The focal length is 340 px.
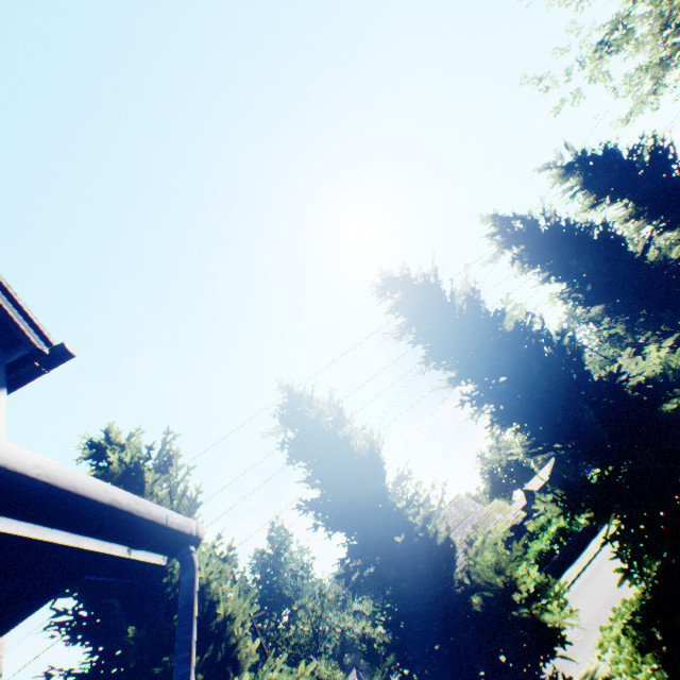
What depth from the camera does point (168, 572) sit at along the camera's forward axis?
26.2 feet

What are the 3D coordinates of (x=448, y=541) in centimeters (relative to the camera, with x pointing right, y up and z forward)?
(228, -422, 713)

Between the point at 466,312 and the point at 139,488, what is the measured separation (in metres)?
11.2

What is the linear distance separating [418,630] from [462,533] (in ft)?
75.7

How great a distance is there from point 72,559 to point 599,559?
74.3ft

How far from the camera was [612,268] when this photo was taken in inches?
432

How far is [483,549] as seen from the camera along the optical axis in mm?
7449

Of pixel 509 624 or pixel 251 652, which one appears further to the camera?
pixel 251 652

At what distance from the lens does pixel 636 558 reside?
23.0ft

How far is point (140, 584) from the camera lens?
7.71 metres

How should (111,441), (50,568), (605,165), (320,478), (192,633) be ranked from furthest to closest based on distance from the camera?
(605,165)
(111,441)
(320,478)
(192,633)
(50,568)

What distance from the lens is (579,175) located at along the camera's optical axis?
1496cm

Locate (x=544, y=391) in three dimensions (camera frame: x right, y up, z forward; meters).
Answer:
(5.08, -1.28, 8.44)

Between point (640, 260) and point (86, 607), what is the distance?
17.0 metres

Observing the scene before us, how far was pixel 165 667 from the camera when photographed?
6.03 metres

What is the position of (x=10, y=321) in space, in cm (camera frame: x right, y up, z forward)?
(-409, 23, 421)

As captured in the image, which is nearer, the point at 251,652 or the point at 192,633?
the point at 192,633

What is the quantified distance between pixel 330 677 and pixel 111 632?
156 feet

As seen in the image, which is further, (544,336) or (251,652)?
(544,336)

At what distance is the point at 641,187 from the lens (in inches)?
549

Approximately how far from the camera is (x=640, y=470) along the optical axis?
7137 millimetres

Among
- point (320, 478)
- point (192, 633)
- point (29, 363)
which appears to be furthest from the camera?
point (320, 478)

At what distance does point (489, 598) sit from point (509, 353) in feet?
20.6
